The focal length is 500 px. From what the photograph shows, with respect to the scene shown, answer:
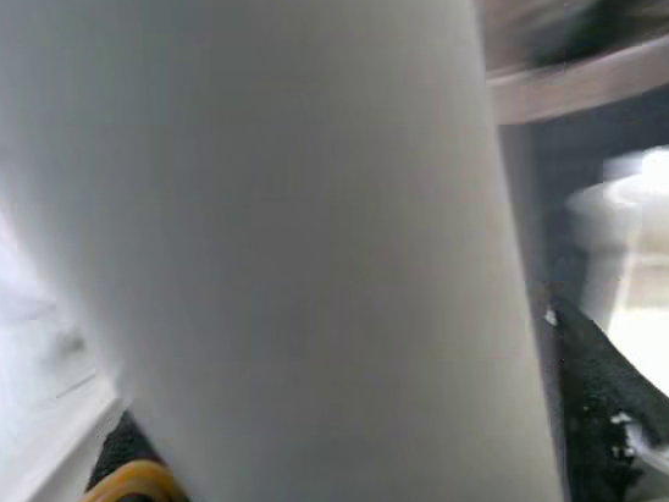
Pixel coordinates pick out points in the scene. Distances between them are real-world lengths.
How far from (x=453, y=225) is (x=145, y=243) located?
33 mm

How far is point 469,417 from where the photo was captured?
0.198 feet

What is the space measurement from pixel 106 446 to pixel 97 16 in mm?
55

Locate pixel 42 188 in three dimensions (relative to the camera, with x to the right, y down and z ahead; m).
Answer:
(-0.030, -0.006, 0.050)

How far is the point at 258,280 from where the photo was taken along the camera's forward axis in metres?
0.054

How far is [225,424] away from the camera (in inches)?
2.39

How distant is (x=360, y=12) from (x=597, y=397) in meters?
0.056

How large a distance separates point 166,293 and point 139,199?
0.037 feet

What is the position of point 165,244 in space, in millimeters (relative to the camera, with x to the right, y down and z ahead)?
(-18, -1, 53)

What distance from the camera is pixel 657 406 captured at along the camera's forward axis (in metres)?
0.062

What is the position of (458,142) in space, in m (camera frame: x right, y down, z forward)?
(0.013, -0.011, 0.051)

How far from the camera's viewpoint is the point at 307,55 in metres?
0.046

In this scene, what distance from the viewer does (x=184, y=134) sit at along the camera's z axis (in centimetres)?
4.8

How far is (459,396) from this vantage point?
0.060 meters

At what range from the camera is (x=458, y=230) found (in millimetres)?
54

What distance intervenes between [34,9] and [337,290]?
3.7cm

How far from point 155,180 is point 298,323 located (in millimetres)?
22

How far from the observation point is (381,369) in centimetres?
5.8
